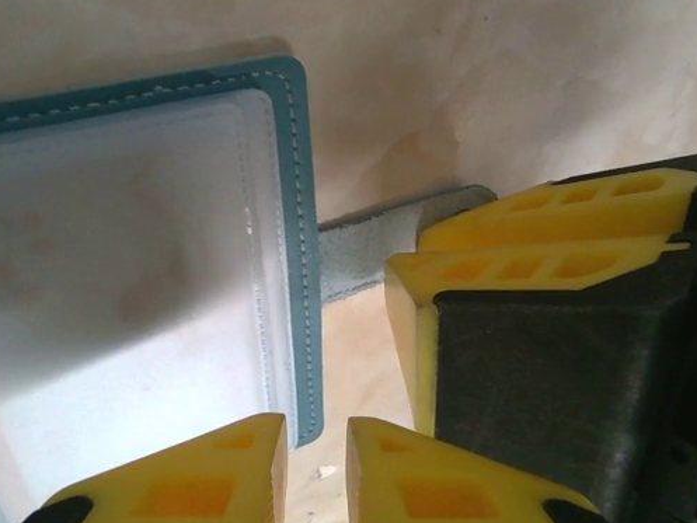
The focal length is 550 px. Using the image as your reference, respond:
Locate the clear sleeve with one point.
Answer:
(84,276)

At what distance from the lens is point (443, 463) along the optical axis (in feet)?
0.244

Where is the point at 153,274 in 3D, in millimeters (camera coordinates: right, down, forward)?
(-36, 2, 99)

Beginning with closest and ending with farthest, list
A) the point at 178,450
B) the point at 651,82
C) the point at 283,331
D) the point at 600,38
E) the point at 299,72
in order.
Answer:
the point at 178,450 → the point at 299,72 → the point at 283,331 → the point at 600,38 → the point at 651,82

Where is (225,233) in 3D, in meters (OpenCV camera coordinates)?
(-0.024, -0.005, 0.105)

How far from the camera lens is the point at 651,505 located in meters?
0.093

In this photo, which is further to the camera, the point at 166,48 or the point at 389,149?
the point at 389,149

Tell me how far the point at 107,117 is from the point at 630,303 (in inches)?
3.28

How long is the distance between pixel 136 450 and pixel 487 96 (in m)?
0.117

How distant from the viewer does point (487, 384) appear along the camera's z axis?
3.82 inches

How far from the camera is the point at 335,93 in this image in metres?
0.115

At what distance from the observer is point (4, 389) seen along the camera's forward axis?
3.60 inches

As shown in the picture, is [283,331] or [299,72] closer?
[299,72]

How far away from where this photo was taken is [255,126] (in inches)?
3.98

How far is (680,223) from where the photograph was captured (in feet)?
0.358

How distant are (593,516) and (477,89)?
0.340 feet

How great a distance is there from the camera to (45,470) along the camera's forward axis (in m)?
0.103

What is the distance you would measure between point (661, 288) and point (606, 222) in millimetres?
42
